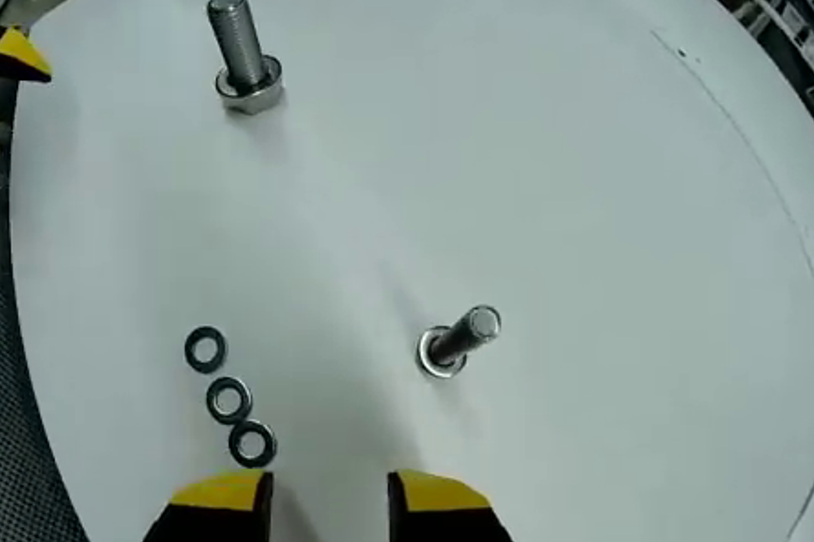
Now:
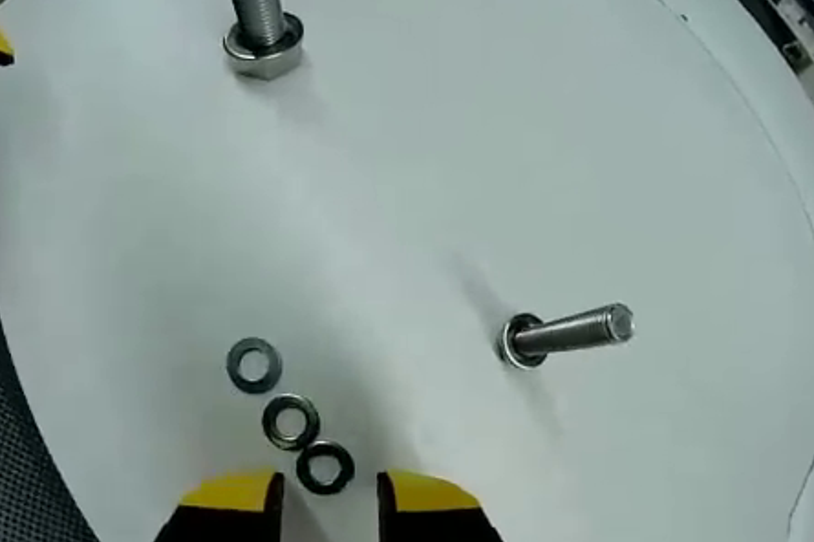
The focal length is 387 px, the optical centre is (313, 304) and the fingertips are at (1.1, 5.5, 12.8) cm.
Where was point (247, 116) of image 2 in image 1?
[233, 145]
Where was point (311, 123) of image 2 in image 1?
[283, 154]
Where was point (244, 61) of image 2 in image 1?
[230, 98]
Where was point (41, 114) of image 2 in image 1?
[69, 127]
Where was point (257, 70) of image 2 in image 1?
[242, 106]
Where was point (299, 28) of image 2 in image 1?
[277, 69]
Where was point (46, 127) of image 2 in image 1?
[73, 139]
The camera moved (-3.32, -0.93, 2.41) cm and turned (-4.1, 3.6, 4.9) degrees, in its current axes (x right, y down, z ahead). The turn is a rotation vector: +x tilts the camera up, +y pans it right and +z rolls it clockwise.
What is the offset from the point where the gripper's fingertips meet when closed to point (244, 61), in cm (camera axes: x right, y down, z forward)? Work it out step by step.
Same point in image 1: (230, 98)
Lens distortion: significant, but it mostly cancels in the depth
Corrected for the turn = (230, 98) rotated by (4.1, -3.6, -4.9) degrees = (180, 66)
Disparity in x = 180 − 244 = -64 px
Pixels from centre = 180 − 313 = -133 px
Depth = (focal length × move right − pixels from centre × move ahead) / disparity = (387 × (-3.32) − (-133) × 2.41) / (-64) = (-1284.84 − (-320.53)) / (-64) = -964.31 / (-64) = 15.1 cm
Right of the camera ≈ -3.2 cm
Down from the camera ≈ -11.2 cm
Offset = (right, down, depth) − fingertips = (-3.2, -11.2, 15.1) − (1.1, 5.5, 12.8) = (-4.3, -16.7, 2.3) cm
Between the fingers? no
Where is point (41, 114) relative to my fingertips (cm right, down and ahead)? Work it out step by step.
Same point in image 1: (69, 127)
Lens distortion: too large to triangulate
Depth ≈ 17.3 cm
Right of the camera ≈ -16.9 cm
Down from the camera ≈ -11.7 cm
Offset = (right, down, depth) − fingertips = (-16.9, -11.7, 17.3) − (1.1, 5.5, 12.8) = (-18.0, -17.2, 4.5) cm
Between the fingers? no
